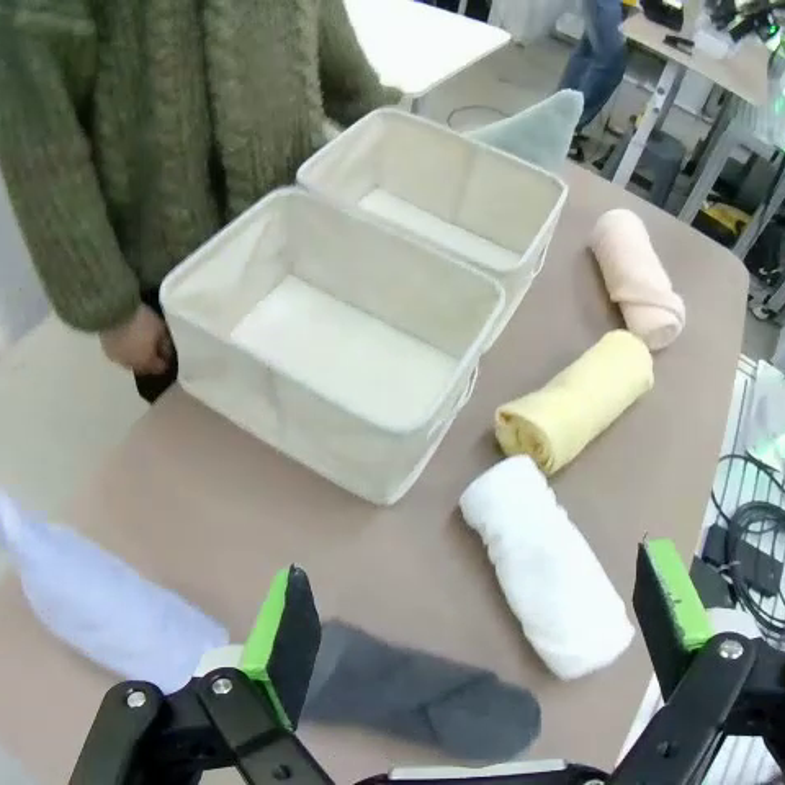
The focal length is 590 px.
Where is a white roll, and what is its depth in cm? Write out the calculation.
Location: (545, 565)
Edges: (503, 594), (588, 543)
Apparent span = sqrt((588 - 503)^2 + (594 - 543)^2) = 99 px
Actual span ≈ 9.1 cm
Distance from the camera = focal length * actual span / apparent span = 590 * 9.1 / 99 = 54.2 cm
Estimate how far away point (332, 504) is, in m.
0.575
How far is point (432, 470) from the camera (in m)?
0.615
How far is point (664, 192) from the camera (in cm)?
249.0
